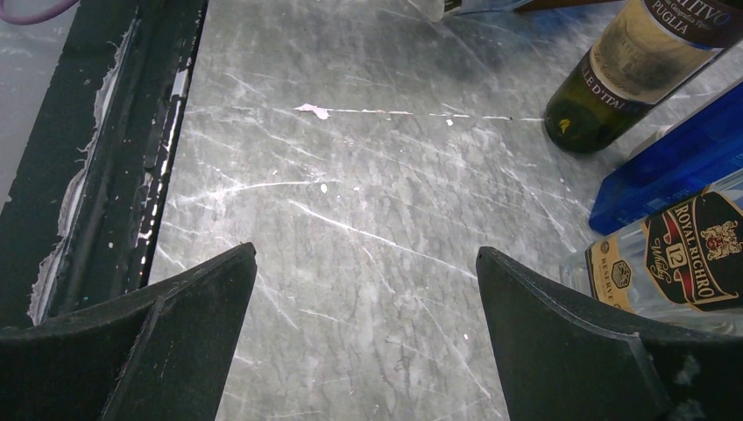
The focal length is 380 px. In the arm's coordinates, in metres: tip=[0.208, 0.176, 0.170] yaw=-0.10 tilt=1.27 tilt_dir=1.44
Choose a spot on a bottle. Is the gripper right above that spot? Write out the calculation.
Bottle: at (667, 37)
Spot straight below the gripper: (351, 312)
Gap right in the picture: about 0.200 m
Gap up in the picture: about 0.160 m
Picture right, in the arm's axes = (cos(yaw), sin(yaw)) = (cos(-0.10), sin(-0.10)) = (0.995, -0.100)
Picture up, in the arm's axes = (-sin(yaw), cos(yaw)) = (0.100, 0.995)
Move = gap right * picture right + gap up * picture up = 0.200 * (0.995, -0.100) + 0.160 * (0.100, 0.995) = (0.215, 0.139) m
New position = tip + move = (0.208, 0.176) + (0.215, 0.139) = (0.423, 0.315) m
Distance to move = sqrt(0.215^2 + 0.139^2) = 0.256 m
Lined up (within 0.02 m)? 0.256 >= 0.02, so no
